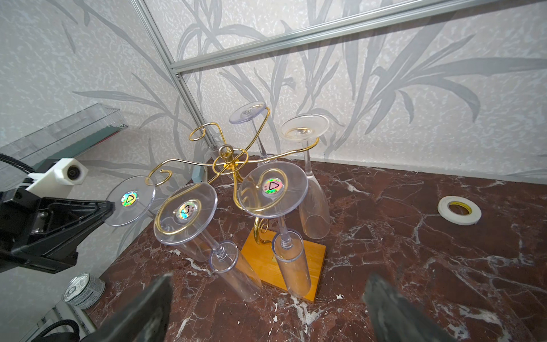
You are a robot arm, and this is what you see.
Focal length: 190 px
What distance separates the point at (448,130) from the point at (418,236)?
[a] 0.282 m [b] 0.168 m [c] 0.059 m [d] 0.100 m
a

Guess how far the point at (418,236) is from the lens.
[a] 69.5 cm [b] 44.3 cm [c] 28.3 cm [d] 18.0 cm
b

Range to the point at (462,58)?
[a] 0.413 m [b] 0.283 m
a

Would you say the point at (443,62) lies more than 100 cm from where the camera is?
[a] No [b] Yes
a

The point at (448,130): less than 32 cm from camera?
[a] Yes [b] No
b

